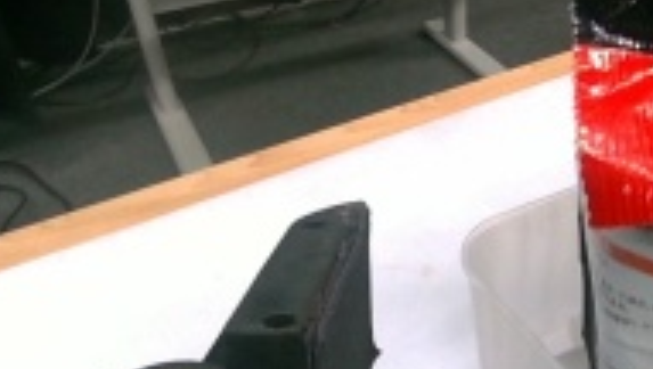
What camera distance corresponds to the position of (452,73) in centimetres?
184.3

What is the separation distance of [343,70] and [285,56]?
0.18m

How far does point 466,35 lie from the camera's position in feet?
6.24

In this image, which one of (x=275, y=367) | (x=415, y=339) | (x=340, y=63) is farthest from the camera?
(x=340, y=63)

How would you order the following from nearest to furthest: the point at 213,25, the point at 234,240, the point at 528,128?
the point at 234,240 < the point at 528,128 < the point at 213,25

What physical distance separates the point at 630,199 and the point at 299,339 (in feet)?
0.29

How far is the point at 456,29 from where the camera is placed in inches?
73.94

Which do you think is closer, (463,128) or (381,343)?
(381,343)

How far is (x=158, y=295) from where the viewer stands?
1.329 ft

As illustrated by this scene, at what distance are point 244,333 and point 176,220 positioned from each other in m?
0.39

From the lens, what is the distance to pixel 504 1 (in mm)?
2163

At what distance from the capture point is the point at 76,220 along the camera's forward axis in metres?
0.49

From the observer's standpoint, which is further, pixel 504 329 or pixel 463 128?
pixel 463 128

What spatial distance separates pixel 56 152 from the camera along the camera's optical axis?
175.1 cm

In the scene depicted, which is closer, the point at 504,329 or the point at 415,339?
the point at 504,329

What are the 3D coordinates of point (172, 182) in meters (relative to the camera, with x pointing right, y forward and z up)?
(-0.097, 0.508, 0.000)

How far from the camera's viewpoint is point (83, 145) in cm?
176.5

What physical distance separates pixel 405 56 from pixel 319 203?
1546mm

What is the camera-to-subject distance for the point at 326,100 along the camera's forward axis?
1.81 m

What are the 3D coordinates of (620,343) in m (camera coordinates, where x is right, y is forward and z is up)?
(0.076, 0.180, -0.041)

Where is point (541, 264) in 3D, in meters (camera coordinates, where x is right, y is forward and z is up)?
(0.091, 0.303, -0.034)

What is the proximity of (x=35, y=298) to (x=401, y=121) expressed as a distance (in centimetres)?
26.2

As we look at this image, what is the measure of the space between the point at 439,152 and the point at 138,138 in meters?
1.37
